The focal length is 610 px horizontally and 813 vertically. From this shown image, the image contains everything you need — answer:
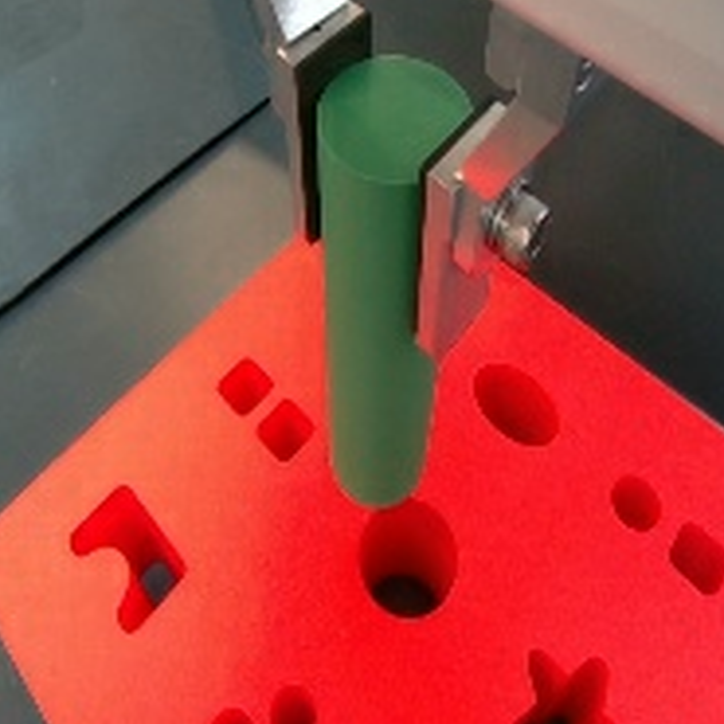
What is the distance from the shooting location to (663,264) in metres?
0.30

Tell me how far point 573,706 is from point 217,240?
0.880 ft

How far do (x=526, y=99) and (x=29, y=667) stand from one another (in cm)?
19.8

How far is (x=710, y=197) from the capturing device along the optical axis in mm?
278

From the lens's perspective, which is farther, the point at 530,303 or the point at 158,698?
the point at 530,303

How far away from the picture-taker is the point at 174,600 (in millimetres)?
209

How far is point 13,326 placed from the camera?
336mm

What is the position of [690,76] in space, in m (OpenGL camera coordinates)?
(0.036, 0.024, -0.068)

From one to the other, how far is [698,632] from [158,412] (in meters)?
0.21

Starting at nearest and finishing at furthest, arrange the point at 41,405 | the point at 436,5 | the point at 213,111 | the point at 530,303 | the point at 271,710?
the point at 271,710 < the point at 530,303 < the point at 41,405 < the point at 436,5 < the point at 213,111

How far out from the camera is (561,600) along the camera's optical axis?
0.688ft

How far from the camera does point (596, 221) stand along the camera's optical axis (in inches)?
12.44

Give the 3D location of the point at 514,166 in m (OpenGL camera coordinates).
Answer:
(0.027, 0.026, -0.110)

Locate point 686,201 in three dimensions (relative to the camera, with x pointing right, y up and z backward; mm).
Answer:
(151, 56, -286)

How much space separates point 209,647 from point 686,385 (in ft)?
0.82

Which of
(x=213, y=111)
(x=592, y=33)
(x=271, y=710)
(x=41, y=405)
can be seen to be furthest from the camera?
(x=213, y=111)

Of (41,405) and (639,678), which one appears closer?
(639,678)

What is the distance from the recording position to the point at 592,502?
0.748 ft

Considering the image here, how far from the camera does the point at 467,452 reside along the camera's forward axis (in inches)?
9.40

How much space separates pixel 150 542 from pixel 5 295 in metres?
0.17

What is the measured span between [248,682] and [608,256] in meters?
0.24

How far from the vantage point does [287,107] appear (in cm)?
13.1

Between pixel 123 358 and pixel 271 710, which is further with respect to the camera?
pixel 123 358
